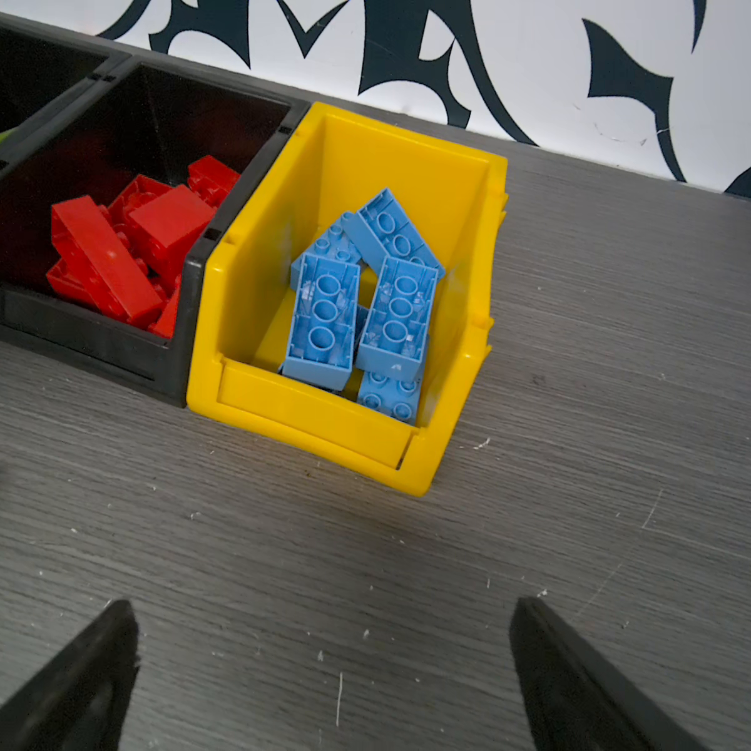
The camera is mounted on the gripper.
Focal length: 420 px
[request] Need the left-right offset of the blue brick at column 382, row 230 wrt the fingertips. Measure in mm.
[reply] right by 34 mm
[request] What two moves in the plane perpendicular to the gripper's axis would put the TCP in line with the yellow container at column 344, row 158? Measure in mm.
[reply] right by 12 mm, then up by 85 mm
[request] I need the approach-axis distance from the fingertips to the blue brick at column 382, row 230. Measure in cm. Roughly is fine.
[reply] approximately 20 cm
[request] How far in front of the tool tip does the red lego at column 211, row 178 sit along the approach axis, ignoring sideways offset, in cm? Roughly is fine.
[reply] approximately 25 cm
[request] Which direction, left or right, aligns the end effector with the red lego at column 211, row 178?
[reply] left
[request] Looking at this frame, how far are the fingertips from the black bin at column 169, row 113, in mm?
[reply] approximately 305 mm
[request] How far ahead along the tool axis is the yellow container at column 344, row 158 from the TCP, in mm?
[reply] approximately 229 mm
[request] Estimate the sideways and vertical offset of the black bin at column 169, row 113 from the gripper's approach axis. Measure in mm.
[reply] left by 103 mm, then up by 109 mm
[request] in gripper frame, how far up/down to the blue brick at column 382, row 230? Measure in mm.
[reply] up by 48 mm
